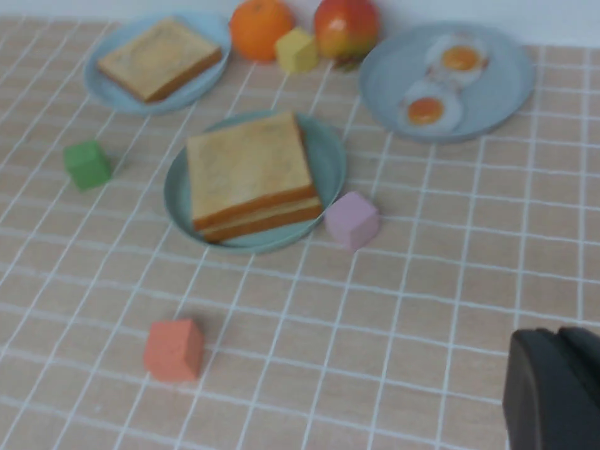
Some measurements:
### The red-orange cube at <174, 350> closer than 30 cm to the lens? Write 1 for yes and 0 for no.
0

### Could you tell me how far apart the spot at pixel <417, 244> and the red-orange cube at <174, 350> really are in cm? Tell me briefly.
About 23.2 cm, straight-line.

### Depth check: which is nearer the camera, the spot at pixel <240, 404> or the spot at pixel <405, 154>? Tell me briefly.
The spot at pixel <240, 404> is in front.

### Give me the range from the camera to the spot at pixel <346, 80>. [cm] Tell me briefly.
Around 67.6 cm.

